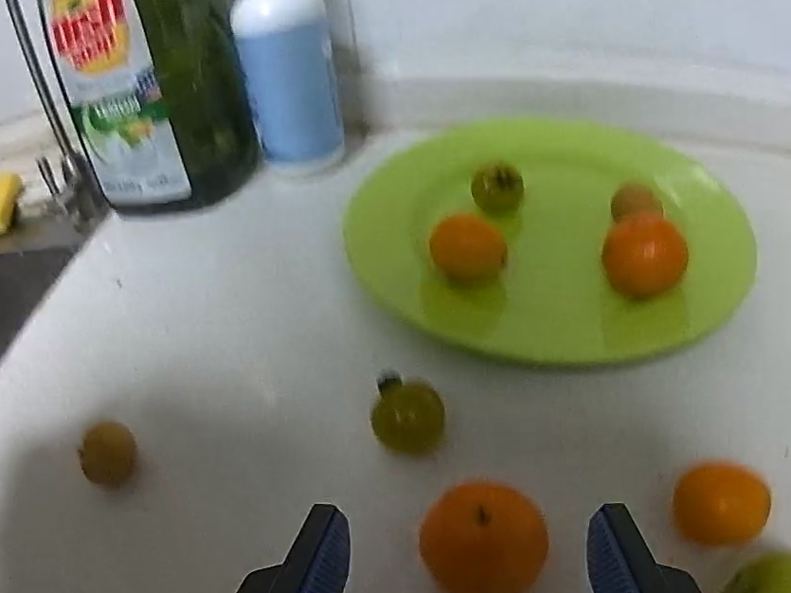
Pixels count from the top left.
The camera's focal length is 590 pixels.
Prompt: Which of the dark green fruit at (408, 417) and the dish soap bottle at (145, 74) is at the greater distance from the camera?
Response: the dish soap bottle

Prompt: Of the big orange at (484, 540) and the green plate at (716, 296), which one is farther from the camera?
Response: the green plate

Prompt: Any idea how wide the dark green fruit at (408, 417) is? Measure in inches.
Response: 1.1 inches

Prompt: Measure how far the dark green fruit at (408, 417) and the dish soap bottle at (145, 74) are from each other. Measure in inches.
Response: 10.3 inches

